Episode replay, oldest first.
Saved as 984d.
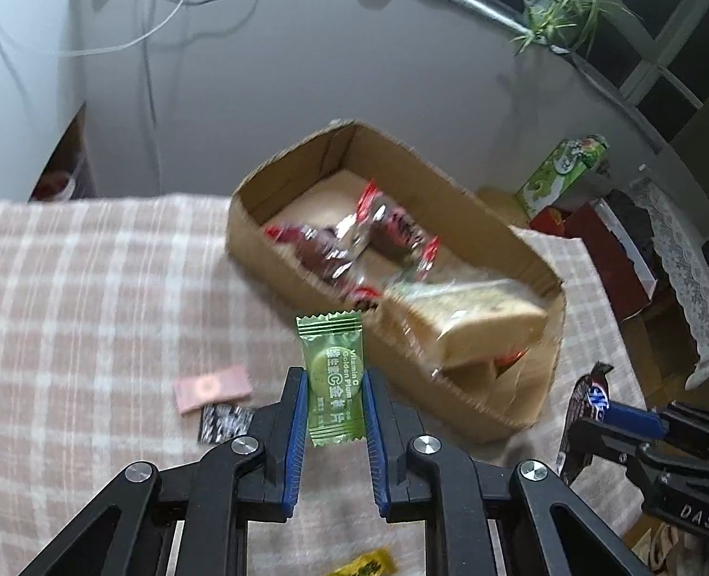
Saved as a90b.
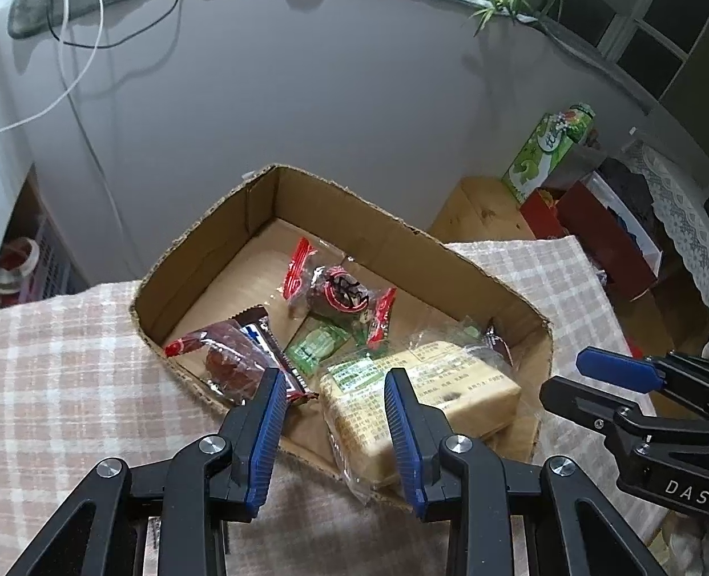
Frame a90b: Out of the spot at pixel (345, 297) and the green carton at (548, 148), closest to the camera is the spot at pixel (345, 297).
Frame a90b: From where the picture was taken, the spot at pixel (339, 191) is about 257 millimeters away.
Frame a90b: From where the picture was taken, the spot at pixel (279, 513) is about 190 millimeters away.
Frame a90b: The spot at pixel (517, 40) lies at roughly 504 millimeters from the camera.
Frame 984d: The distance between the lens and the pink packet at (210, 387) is 201 millimeters.
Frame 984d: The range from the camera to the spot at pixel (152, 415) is 184 millimeters.
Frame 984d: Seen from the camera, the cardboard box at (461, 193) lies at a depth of 302 millimeters.
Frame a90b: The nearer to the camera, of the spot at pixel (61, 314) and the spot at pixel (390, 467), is the spot at pixel (390, 467).
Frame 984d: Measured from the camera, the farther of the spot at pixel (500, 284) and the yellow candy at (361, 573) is the spot at pixel (500, 284).
